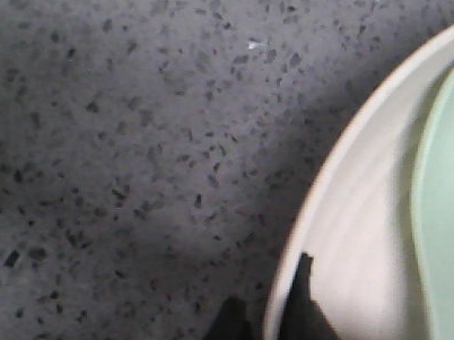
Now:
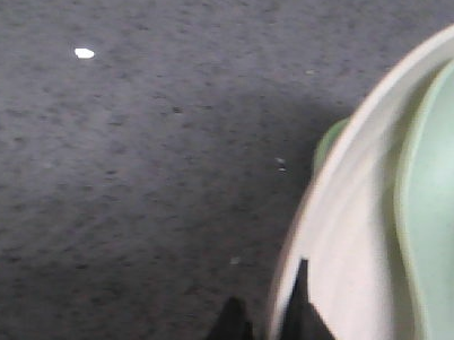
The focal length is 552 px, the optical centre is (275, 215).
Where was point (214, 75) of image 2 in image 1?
out of view
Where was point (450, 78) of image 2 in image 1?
moved
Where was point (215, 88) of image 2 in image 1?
out of view
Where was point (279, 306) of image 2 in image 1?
moved
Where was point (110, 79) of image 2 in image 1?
out of view
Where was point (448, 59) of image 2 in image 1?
moved
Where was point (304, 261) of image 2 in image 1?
moved
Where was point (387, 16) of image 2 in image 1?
out of view
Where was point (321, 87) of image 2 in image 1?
out of view
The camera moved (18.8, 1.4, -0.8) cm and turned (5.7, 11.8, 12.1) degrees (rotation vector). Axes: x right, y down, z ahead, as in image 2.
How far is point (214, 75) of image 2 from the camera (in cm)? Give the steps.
In image 1: out of view, so can't triangulate
Depth by eye ≈ 29.0 cm
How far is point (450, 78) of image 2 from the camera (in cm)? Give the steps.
In image 1: it moved, so can't triangulate
Depth by eye ≈ 15.9 cm
